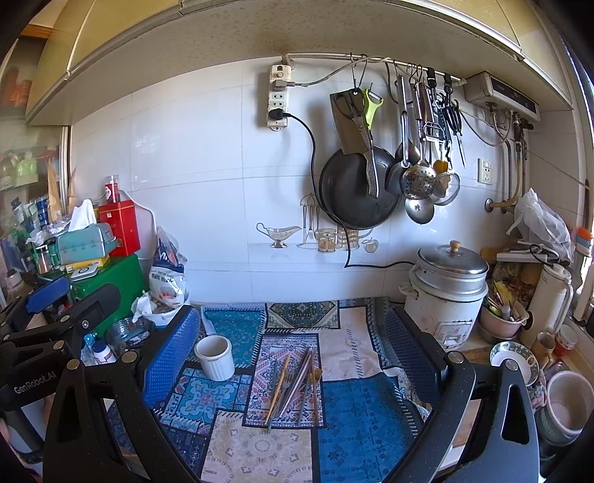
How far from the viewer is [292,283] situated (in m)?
0.735

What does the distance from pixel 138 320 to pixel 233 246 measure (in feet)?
1.306

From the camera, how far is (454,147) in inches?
21.02

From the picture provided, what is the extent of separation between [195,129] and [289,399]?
0.783 m

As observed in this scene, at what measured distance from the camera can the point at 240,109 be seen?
0.576 m

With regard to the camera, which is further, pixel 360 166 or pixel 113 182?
pixel 113 182

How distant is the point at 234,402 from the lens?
429 mm

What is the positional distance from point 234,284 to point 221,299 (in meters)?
0.083

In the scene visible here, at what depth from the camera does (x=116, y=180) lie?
0.617 m

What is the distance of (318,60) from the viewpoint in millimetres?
507

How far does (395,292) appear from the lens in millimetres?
724

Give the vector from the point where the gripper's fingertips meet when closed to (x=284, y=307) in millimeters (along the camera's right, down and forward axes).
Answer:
(-21, 170, 618)

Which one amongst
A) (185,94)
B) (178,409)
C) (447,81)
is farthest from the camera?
(185,94)

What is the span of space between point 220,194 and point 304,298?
429 millimetres

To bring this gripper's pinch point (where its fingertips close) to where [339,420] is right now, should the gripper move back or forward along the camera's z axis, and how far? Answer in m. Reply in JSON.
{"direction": "forward", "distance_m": 0.249}

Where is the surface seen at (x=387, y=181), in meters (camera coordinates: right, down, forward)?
(0.252, -0.167, 0.543)

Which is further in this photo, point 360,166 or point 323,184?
point 323,184

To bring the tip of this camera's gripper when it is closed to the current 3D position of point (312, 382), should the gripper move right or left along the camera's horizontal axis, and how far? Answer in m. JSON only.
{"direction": "right", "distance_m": 0.051}

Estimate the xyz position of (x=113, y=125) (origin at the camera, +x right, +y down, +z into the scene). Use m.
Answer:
(-0.677, -0.460, 0.589)

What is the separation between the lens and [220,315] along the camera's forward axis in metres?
0.758

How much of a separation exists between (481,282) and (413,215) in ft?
0.893

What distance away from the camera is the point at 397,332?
0.330 feet

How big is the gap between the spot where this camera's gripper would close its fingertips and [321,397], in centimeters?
45.3

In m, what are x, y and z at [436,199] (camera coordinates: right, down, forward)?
(0.420, -0.132, 0.556)

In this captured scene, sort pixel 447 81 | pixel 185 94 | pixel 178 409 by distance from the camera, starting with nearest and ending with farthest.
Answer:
pixel 178 409 < pixel 447 81 < pixel 185 94

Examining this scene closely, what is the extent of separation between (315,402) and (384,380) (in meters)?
0.183
